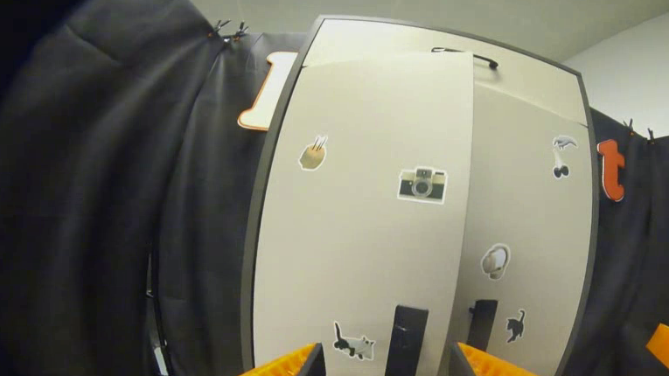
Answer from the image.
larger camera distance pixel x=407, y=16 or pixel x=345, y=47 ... pixel x=407, y=16
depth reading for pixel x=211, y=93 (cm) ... 82.0
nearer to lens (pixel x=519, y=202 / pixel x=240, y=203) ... pixel x=519, y=202
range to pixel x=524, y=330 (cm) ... 23.7
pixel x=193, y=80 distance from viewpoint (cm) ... 76.4
